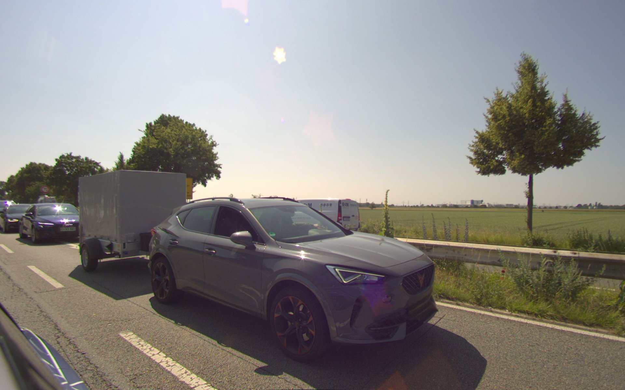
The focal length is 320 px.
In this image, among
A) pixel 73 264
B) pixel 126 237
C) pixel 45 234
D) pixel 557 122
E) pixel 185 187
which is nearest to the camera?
pixel 126 237

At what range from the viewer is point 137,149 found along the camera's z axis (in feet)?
132

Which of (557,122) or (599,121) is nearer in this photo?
(599,121)

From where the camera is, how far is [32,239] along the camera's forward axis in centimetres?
1174

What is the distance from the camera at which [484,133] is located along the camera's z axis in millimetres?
17974

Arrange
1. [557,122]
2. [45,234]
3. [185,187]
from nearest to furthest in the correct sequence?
1. [185,187]
2. [45,234]
3. [557,122]

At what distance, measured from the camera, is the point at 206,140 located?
4366 centimetres

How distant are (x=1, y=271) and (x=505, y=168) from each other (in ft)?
68.1

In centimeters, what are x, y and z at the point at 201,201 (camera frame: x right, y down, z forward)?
(-152, 11, 463)

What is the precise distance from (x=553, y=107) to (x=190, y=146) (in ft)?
107

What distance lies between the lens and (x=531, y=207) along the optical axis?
17154 mm

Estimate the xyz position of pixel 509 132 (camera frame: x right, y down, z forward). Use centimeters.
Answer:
(1047, -310, 1684)

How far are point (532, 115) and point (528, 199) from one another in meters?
4.23

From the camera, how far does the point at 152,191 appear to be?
263 inches

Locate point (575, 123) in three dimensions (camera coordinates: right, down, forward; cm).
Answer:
(1319, -338, 1600)

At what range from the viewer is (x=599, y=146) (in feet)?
49.8

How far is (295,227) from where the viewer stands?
501 centimetres

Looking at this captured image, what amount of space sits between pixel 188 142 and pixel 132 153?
288 inches

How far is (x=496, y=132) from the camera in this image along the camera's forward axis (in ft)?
55.5

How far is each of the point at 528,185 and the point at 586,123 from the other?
12.2 ft

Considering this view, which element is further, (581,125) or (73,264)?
(581,125)

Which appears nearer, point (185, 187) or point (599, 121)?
point (185, 187)

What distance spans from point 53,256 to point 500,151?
783 inches
